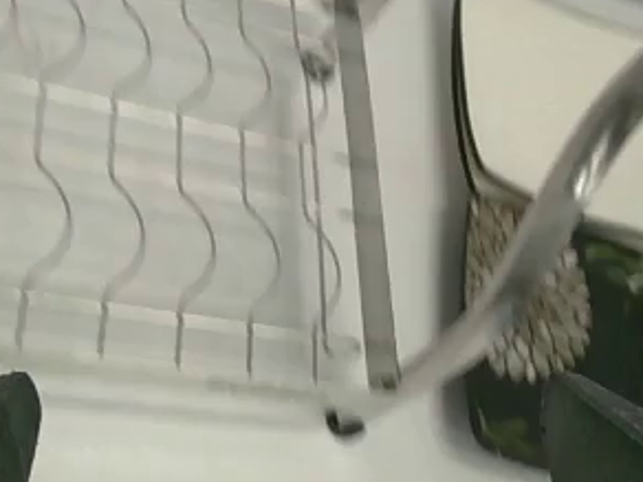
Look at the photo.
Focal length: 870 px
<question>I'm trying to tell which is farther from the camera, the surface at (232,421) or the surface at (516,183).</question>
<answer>The surface at (516,183)</answer>
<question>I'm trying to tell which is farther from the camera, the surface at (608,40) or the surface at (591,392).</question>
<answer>The surface at (608,40)</answer>
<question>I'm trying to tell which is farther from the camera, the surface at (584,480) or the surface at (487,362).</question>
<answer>The surface at (487,362)</answer>
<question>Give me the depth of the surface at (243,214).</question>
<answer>53.4 cm</answer>
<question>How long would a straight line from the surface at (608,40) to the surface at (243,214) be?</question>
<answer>40.3 cm</answer>
